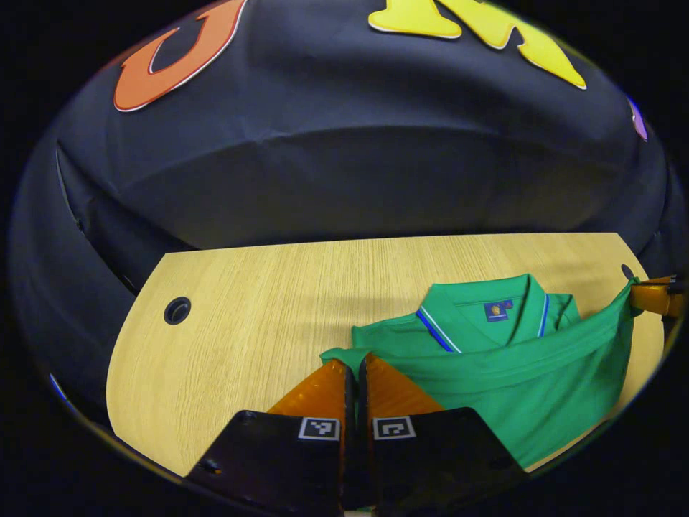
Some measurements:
### If I drew a straight line from pixel column 408, row 339 to pixel column 171, row 193, how long would it be? In cm, please.
39.8 centimeters

### If I drew a straight line from pixel column 386, row 248 to pixel column 224, row 113, how long would it be? In cm, please.
30.0 centimeters

### If I drew a straight line from pixel column 335, row 332 to pixel column 267, row 304, how long would it be? In cm, please.
9.6 centimeters

### Estimate the camera's range to pixel column 335, row 332. In cm, please.
22.9 centimeters

### What distance separates pixel column 408, row 339 from the camera? In cm, please.
20.7 centimeters

